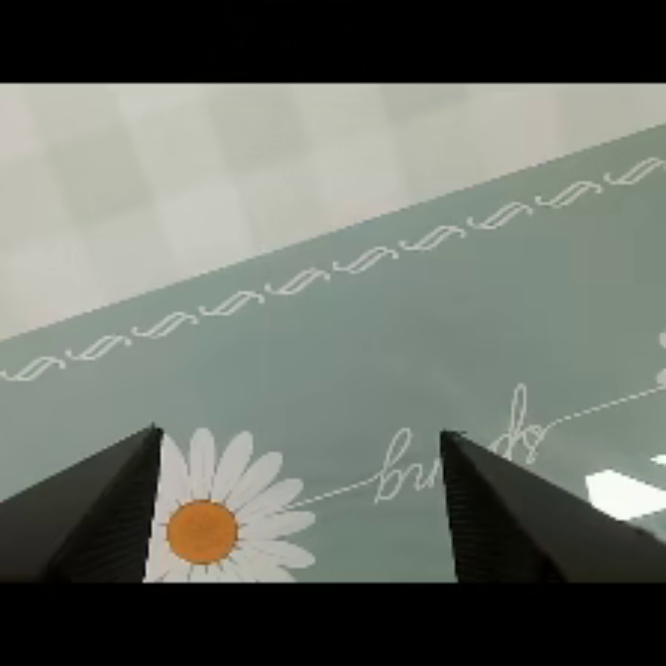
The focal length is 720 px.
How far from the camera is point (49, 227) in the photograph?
343mm

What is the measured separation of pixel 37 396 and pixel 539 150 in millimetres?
279

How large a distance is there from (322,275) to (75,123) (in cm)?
13.6

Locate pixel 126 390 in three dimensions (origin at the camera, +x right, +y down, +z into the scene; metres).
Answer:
(-0.093, 0.024, 0.363)

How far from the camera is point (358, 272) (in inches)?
14.05

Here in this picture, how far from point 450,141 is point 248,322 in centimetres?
13.3

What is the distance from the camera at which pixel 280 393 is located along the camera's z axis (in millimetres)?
367

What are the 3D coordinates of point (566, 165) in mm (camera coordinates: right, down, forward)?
(126, -89, 351)

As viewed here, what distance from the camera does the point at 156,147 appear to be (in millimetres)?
338

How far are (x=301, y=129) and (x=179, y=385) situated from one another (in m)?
0.140

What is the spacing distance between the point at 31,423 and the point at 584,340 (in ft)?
0.944

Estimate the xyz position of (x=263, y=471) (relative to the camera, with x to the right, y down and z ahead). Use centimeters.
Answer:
(-2.5, 6.7, 37.6)

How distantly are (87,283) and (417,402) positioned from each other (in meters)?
0.177

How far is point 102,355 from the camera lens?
1.175 ft

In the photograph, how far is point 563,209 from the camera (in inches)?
14.03

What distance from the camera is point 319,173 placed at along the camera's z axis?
1.132 feet

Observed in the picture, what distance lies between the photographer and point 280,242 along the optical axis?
351 millimetres

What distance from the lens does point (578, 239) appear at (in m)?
0.360
